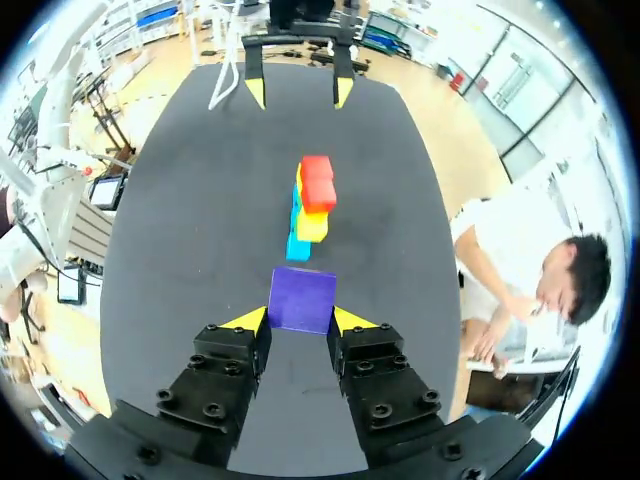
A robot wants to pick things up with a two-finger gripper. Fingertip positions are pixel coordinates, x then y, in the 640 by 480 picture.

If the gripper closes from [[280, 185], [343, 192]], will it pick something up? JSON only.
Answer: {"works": true}

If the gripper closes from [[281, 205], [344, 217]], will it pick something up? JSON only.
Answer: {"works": true}

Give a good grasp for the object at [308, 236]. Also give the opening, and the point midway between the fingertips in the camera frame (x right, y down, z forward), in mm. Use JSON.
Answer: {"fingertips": [[281, 189], [343, 197]], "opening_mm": 76, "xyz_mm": [8, -47, 250]}

